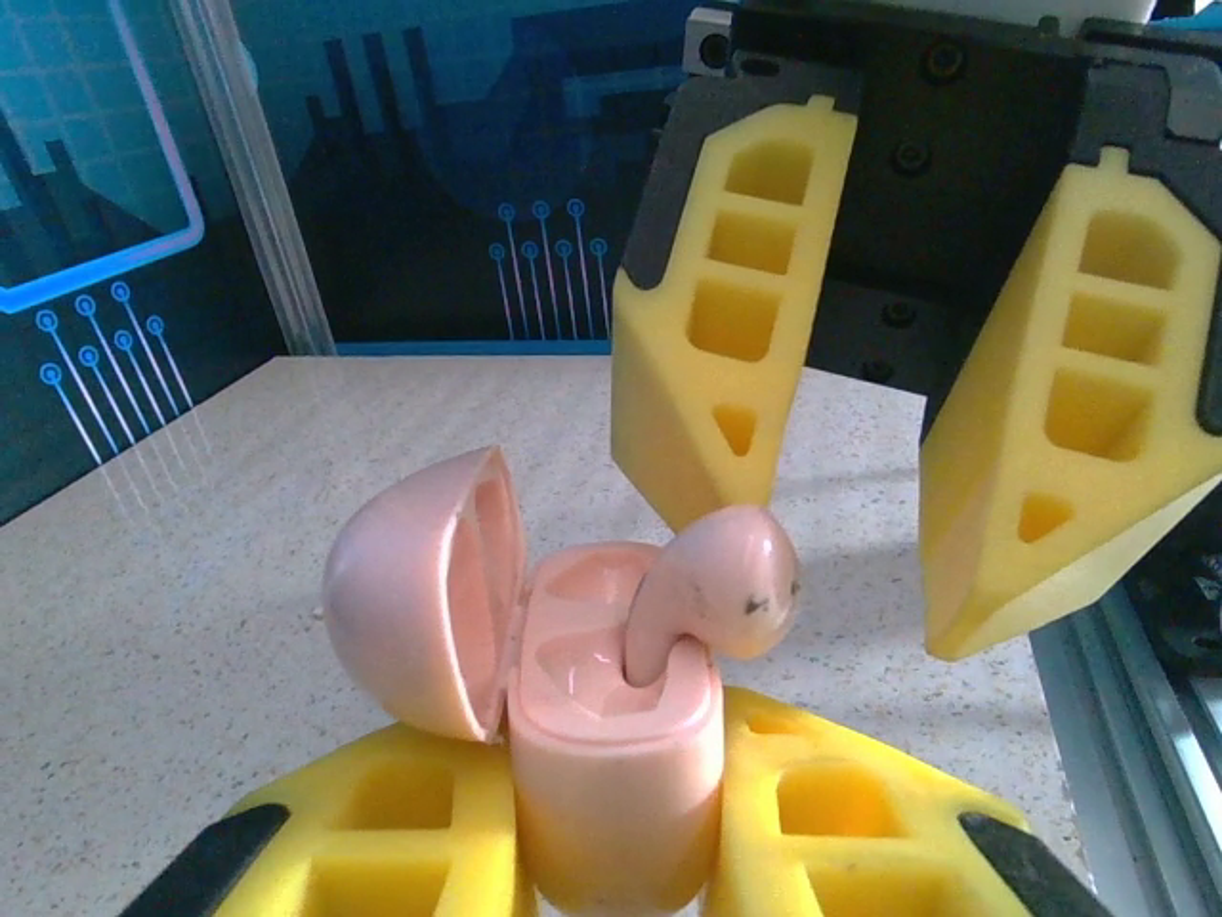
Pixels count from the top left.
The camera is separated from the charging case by 60 mm.
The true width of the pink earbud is 17 mm.
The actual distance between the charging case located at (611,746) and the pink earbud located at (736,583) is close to 19 mm.
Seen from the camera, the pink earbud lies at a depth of 69 mm.
